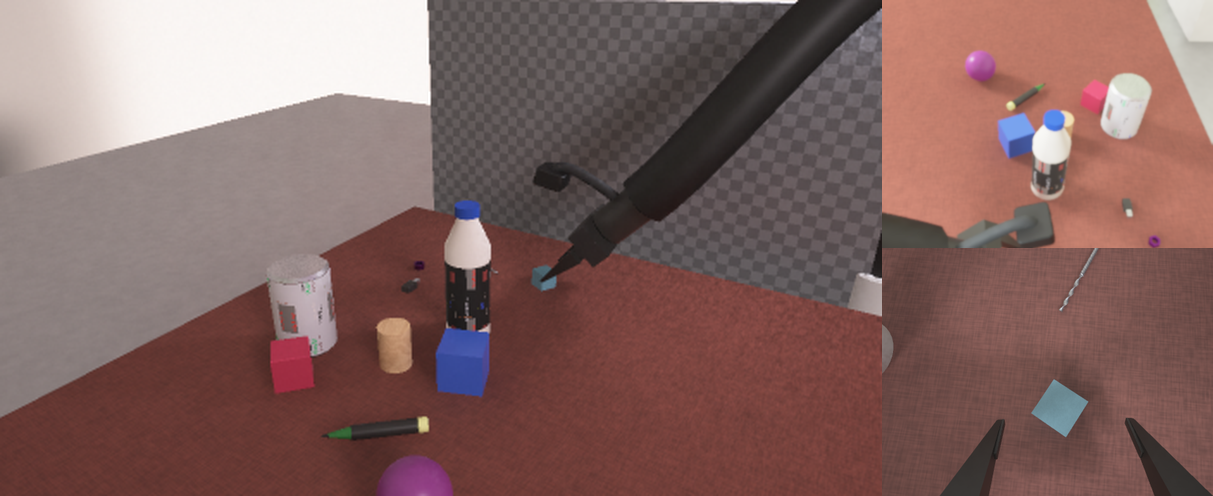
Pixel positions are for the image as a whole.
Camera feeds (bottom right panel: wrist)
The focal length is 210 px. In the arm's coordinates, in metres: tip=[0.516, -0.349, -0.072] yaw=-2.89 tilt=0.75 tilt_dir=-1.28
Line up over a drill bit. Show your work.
Drill bit: at (1080, 277)
Spot straight below the gripper: (1063, 419)
Error right in the image ≈ 0.016 m
Error up in the image ≈ 0.110 m
Image right, in the arm's axes = (cos(yaw), sin(yaw)) = (cos(-2.89), sin(-2.89)) = (-0.969, -0.249)
Image up, in the arm's axes = (-sin(yaw), cos(yaw)) = (0.249, -0.969)
Move = error right × image right + error up × image up = 0.016 × (-0.969, -0.249) + 0.110 × (0.249, -0.969) = (0.012, -0.111) m
Goal = tip + move = (0.516, -0.349) + (0.012, -0.111) = (0.528, -0.460) m
Distance to move = √(0.012² + (-0.111)²) = 0.112 m
Already lined up (within 0.02 m)? 0.112 ≥ 0.02, so no
